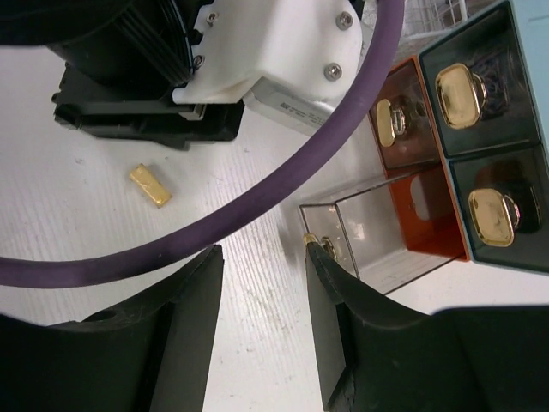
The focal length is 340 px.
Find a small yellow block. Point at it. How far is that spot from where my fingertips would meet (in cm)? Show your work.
Where the fingertips would meet: pixel (264, 252), depth ~ 14.9 cm
Small yellow block: pixel (140, 175), depth ~ 23.5 cm
Ahead = object depth - fingertip depth = 23.5 - 14.9 = 8.6 cm
Right of the fingertips ~ -8.9 cm
Down from the fingertips ~ -4.2 cm
Total distance = sqrt(ahead**2 + right**2 + down**2) = sqrt(8.6**2 + (-8.9)**2 + (-4.2)**2) = 13.1 cm
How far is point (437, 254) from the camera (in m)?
0.286
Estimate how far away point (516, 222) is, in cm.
21.2
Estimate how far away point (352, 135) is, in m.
0.314
